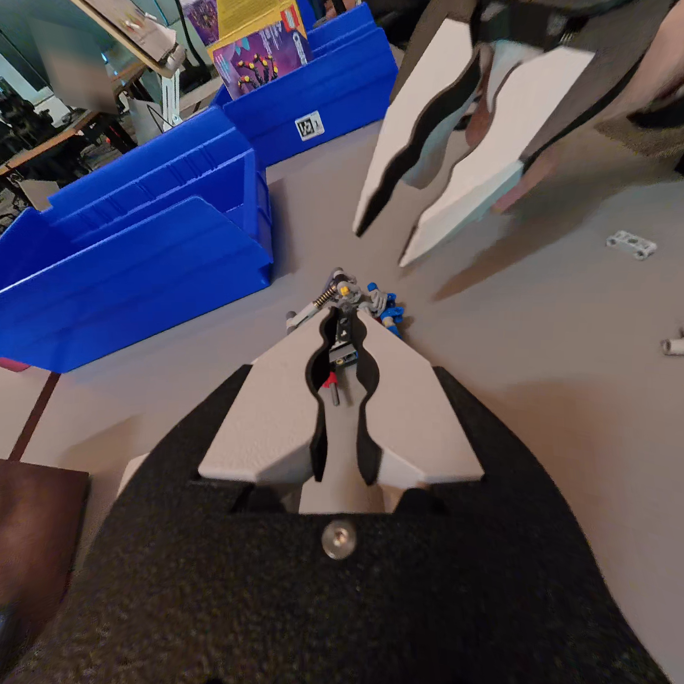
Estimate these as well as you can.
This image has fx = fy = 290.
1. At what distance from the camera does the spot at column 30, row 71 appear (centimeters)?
Close to 370.7 centimeters.
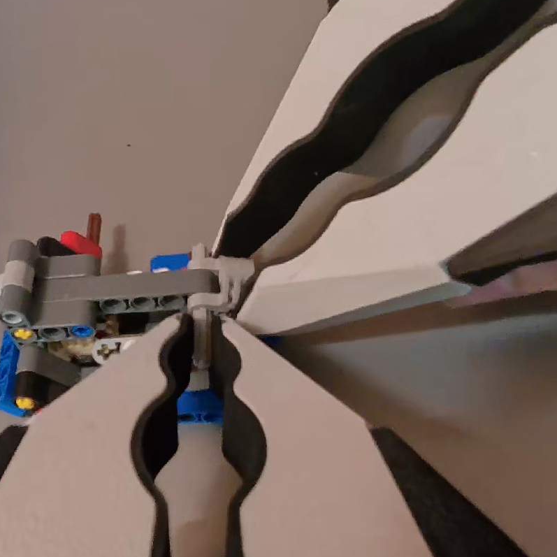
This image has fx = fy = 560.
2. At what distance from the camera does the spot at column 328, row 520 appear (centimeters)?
Close to 7.6 centimeters.
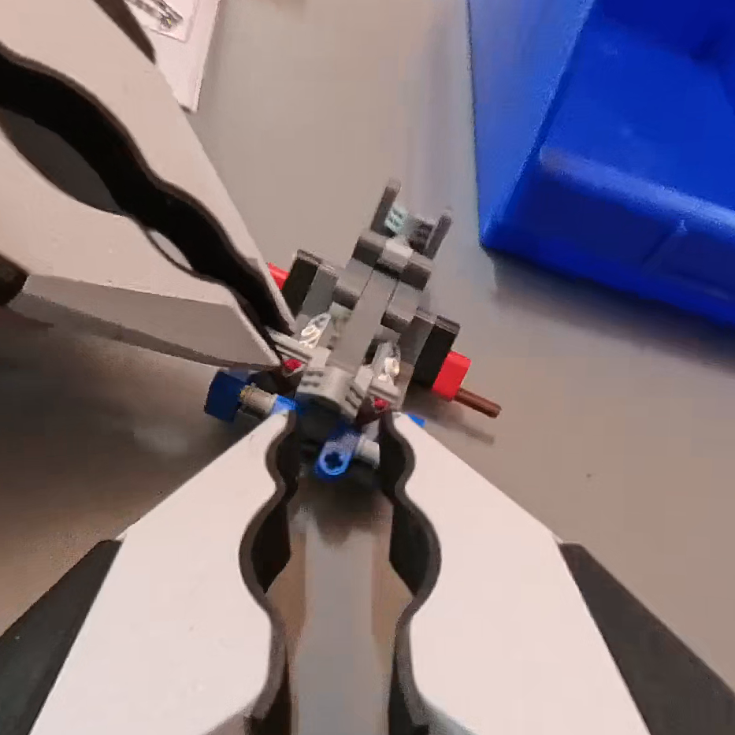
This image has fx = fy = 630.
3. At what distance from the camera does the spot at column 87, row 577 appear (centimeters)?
Close to 8.1 centimeters.
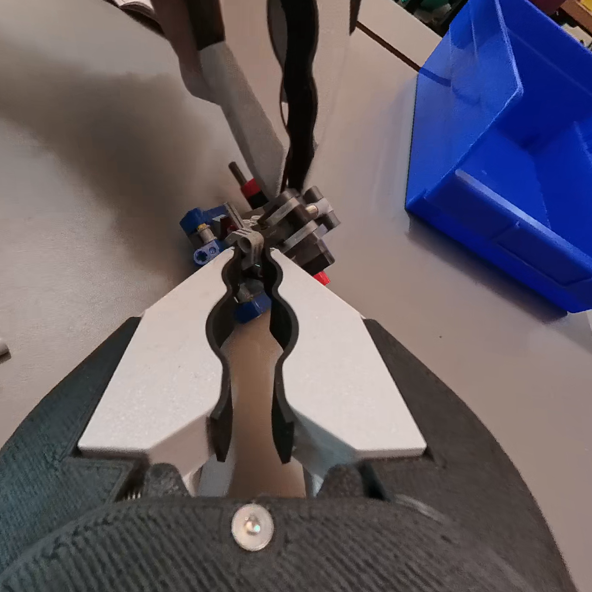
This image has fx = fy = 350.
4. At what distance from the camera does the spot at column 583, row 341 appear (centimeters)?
Close to 34.0 centimeters.
